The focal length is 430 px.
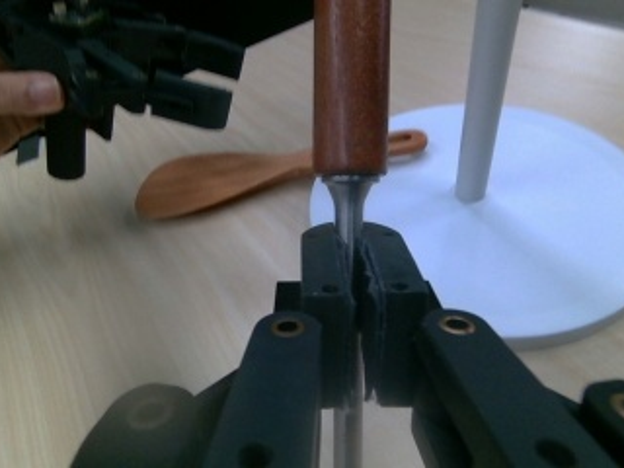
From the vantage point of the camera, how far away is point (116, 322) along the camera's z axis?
0.848 feet

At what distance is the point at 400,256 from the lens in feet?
0.276

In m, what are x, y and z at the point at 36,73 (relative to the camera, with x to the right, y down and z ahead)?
(-0.146, -0.085, 0.222)

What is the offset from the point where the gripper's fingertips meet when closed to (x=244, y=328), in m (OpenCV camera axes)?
(-0.047, 0.047, 0.128)

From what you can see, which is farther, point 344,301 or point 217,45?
point 217,45

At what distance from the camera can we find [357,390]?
0.285 feet

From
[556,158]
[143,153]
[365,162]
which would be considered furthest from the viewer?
[143,153]

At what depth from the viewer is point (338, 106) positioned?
0.090 meters

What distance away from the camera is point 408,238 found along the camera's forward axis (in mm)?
254

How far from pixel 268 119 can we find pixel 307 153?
3.81 inches

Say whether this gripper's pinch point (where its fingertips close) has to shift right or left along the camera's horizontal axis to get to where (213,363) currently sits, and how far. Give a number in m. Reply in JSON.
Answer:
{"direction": "left", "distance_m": 0.062}

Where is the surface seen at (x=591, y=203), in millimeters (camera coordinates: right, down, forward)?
(166, -18, 250)

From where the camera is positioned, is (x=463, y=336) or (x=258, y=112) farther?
(x=258, y=112)

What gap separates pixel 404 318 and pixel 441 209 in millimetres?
205

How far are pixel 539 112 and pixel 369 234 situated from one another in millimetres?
314

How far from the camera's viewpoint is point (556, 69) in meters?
0.377

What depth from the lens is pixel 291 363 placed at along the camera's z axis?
55 millimetres

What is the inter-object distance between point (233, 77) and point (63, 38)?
0.372ft

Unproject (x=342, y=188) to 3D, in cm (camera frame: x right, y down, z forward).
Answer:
(0.7, -1.0, 9.3)

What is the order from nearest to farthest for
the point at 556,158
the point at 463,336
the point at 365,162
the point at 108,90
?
1. the point at 463,336
2. the point at 365,162
3. the point at 108,90
4. the point at 556,158

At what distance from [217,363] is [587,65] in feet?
1.302

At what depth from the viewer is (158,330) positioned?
249mm

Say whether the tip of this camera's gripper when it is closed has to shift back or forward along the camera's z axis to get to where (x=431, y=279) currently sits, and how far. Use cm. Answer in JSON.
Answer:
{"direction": "forward", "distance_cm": 11.9}

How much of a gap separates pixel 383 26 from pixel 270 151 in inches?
10.80

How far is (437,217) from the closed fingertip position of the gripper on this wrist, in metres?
0.165

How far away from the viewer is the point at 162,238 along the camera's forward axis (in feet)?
0.998

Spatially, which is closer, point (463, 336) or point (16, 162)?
point (463, 336)
